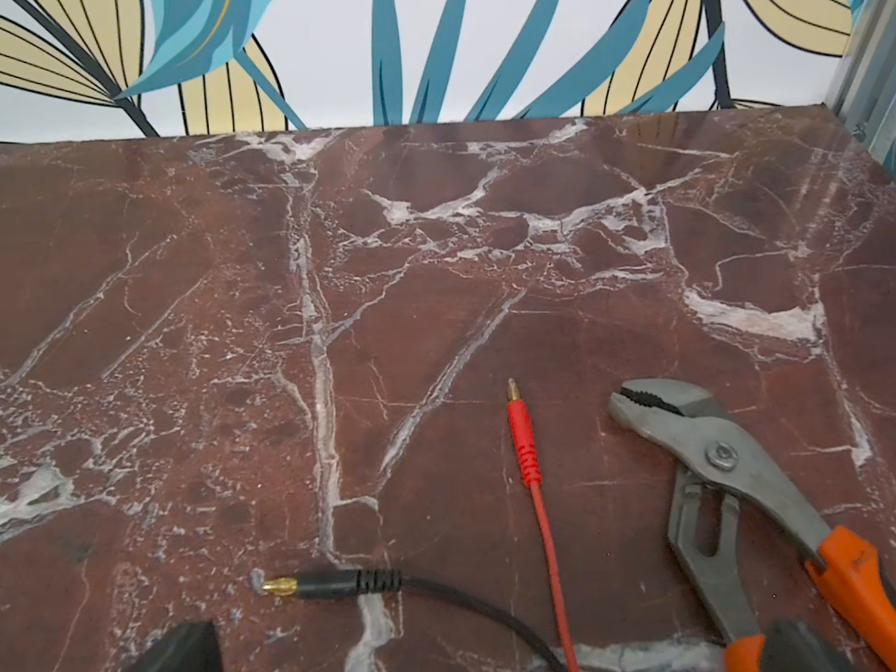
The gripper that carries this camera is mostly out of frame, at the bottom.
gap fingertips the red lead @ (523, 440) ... 132 millimeters
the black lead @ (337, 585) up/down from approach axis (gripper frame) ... down: 70 millimeters
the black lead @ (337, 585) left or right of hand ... left
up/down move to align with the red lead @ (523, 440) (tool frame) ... down: 52 millimeters
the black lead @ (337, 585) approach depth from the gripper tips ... 72 millimeters
